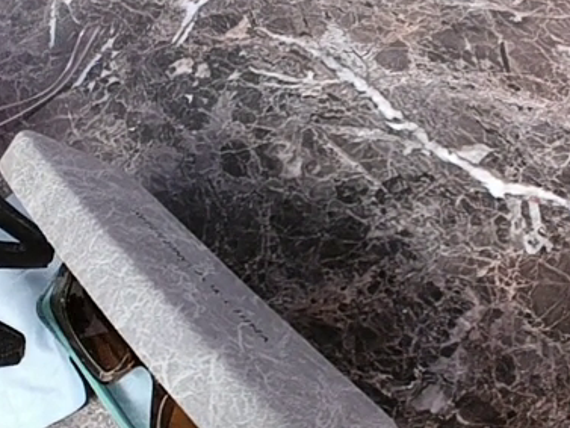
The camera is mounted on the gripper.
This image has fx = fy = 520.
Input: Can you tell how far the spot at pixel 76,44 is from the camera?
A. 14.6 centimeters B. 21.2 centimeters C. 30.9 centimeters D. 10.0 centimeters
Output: C
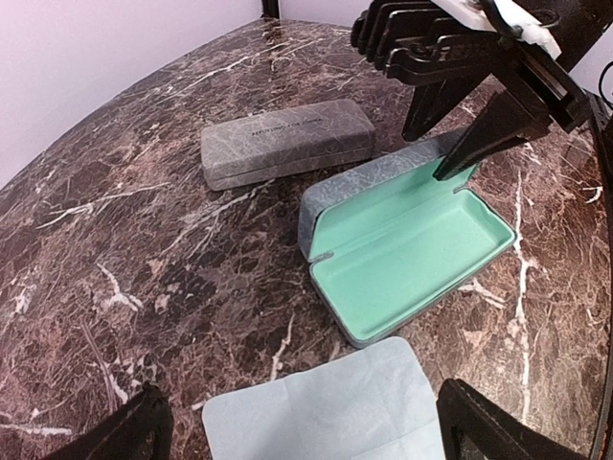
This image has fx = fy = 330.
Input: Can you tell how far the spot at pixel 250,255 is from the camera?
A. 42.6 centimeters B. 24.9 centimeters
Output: B
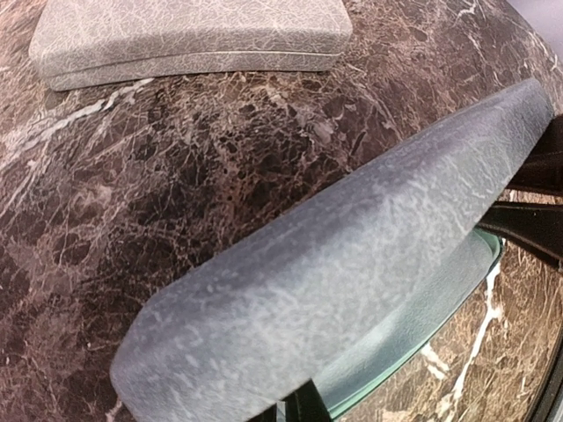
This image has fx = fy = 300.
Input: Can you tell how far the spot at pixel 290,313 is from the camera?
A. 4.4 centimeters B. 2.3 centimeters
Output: A
